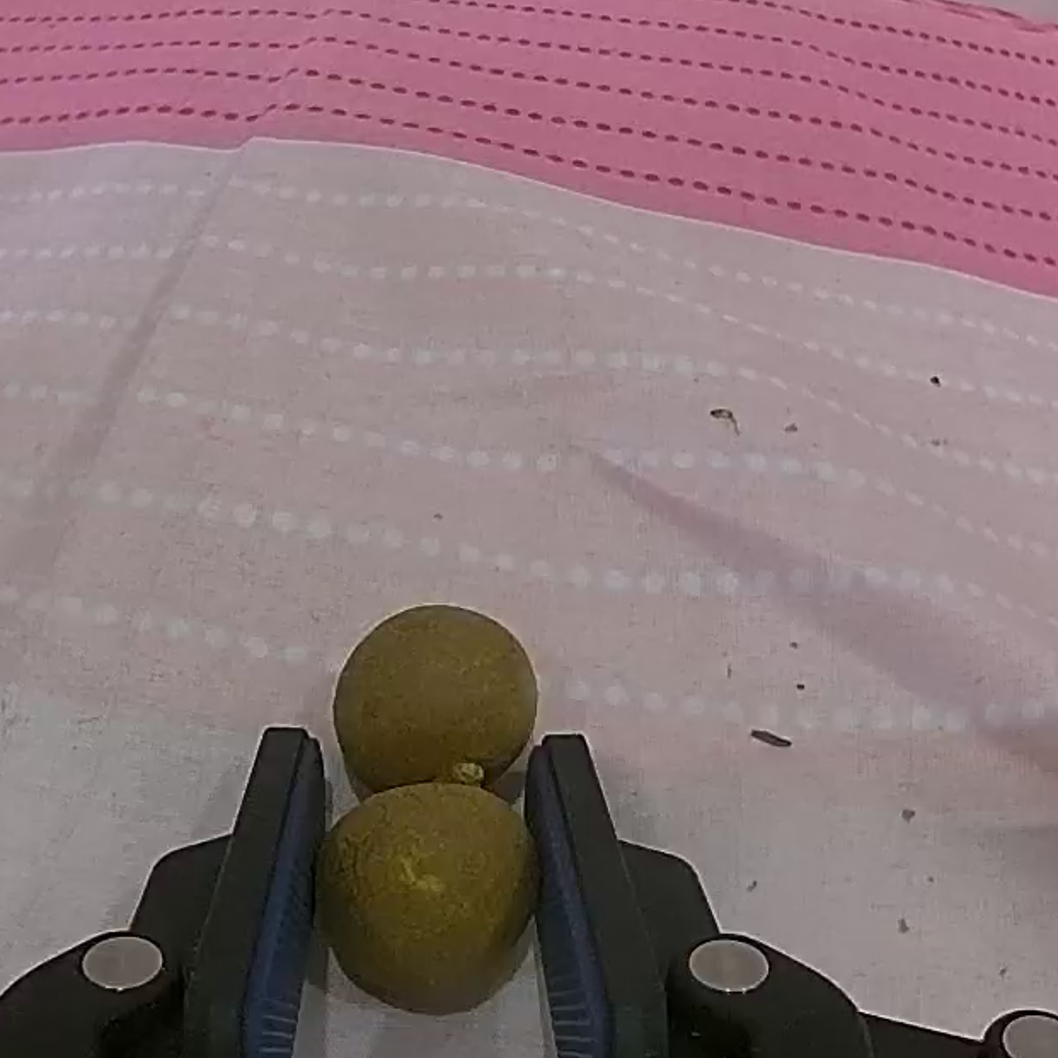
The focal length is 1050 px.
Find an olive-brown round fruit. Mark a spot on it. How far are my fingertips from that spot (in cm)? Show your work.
Where the fingertips would meet: at (430, 784), depth ≈ 12.9 cm
Olive-brown round fruit: at (435, 689), depth ≈ 11.6 cm
Ahead = object depth - fingertip depth = 11.6 - 12.9 = -1.3 cm
Right of the fingertips ≈ 0.0 cm
Down from the fingertips ≈ -1.5 cm
Total distance = √(ahead² + right² + down²) = √((-1.3)² + 0.0² + (-1.5)²) = 2.0 cm
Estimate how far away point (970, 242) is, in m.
0.211
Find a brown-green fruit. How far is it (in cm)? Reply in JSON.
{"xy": [426, 873], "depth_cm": 10.2}
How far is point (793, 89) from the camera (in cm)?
24.6
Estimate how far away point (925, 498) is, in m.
0.162
